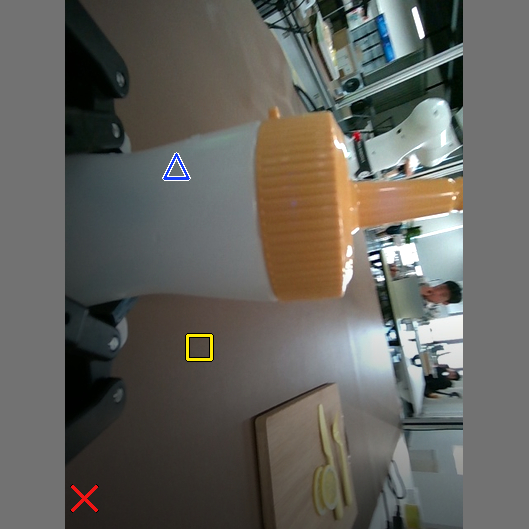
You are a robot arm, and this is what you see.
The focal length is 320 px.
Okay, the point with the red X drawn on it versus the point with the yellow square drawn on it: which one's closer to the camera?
The point with the red X drawn on it
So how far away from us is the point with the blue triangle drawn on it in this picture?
Roughly 2.9 inches
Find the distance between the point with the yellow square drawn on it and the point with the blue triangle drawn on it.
Roughly 10.8 inches
